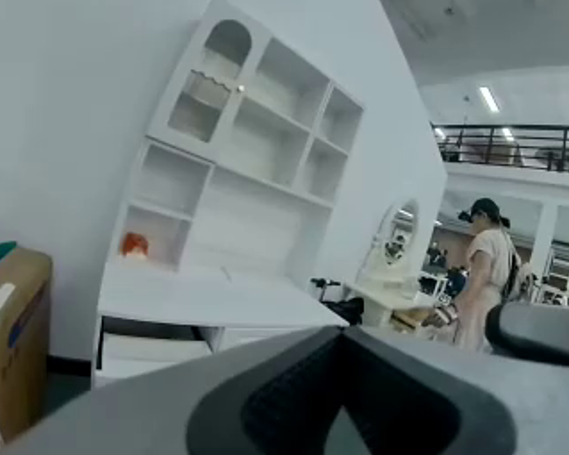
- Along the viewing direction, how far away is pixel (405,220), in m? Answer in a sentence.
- Pixel (405,220) sits about 2.08 m away.
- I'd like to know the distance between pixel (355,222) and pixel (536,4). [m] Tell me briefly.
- Approximately 4.69 m.
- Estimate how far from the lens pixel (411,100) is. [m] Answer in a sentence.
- I'd estimate 1.83 m.
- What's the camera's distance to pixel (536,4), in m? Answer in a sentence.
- The camera is 2.17 m from pixel (536,4).
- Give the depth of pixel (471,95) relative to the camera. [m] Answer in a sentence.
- It's about 4.10 m away.
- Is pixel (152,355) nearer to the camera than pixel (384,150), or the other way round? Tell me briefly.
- Closer: pixel (152,355)
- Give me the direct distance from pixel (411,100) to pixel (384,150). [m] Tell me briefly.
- Roughly 0.53 m.
